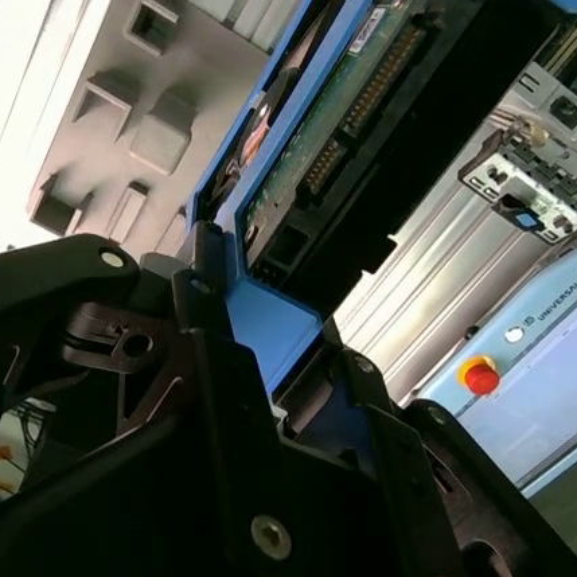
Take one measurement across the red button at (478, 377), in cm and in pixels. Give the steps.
Physical size ≈ 3.0 cm
Edges: (467, 370), (494, 387)
Apparent size = √((494 - 467)² + (387 - 370)²) = 32 px
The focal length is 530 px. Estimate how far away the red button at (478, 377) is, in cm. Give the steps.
Depth = focal length · physical size / apparent size = 530 · 3.0 / 32 = 49.7 cm
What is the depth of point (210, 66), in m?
0.410
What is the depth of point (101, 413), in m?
1.345
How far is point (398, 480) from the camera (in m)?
0.089
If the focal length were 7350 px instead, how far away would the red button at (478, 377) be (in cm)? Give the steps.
Depth = focal length · physical size / apparent size = 7350 · 3.0 / 32 = 689.1 cm
